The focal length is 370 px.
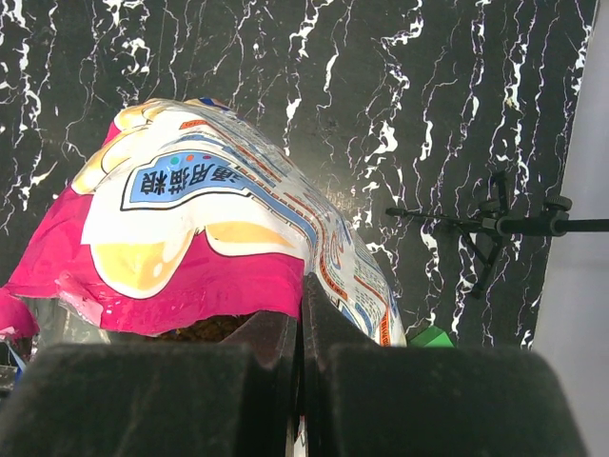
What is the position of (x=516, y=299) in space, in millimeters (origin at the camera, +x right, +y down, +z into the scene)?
(287, 91, 502)

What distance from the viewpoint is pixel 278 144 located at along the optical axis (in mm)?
451

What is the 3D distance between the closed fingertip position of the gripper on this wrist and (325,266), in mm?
33

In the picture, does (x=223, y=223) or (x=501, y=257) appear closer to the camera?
(x=223, y=223)

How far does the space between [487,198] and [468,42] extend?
0.207 m

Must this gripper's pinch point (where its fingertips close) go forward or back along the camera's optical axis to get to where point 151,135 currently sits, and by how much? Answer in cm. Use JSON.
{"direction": "forward", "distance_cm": 5.3}

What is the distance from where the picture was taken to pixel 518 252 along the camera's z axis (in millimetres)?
501

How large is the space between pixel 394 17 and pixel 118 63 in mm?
340

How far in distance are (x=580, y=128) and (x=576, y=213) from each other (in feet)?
0.393

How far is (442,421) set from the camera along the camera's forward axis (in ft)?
0.098

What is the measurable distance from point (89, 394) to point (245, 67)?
0.467 m

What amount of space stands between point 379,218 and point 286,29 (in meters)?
0.257

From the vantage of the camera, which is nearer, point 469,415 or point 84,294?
point 469,415

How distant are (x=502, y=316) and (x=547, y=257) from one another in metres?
0.104

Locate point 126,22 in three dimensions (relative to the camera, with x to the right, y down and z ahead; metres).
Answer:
(-0.205, -0.241, 0.423)

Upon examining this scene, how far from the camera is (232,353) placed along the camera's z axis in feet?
0.113

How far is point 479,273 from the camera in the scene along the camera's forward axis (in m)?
0.494

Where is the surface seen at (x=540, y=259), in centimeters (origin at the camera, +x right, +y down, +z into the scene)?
(32.2, 3.7, 50.7)

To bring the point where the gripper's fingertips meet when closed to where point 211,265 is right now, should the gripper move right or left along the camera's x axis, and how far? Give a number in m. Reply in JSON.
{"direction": "left", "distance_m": 0.034}

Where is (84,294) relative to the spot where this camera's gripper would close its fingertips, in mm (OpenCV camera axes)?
(-90, 6, 3)

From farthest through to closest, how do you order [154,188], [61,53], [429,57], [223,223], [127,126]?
[429,57], [61,53], [127,126], [154,188], [223,223]

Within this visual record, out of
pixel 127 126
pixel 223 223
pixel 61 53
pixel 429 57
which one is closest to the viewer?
pixel 223 223

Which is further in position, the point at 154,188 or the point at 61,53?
the point at 61,53

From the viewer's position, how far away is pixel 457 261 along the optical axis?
489mm

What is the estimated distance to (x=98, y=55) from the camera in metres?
0.419

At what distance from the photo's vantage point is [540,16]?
1.647 feet

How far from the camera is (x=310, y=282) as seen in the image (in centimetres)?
13.0
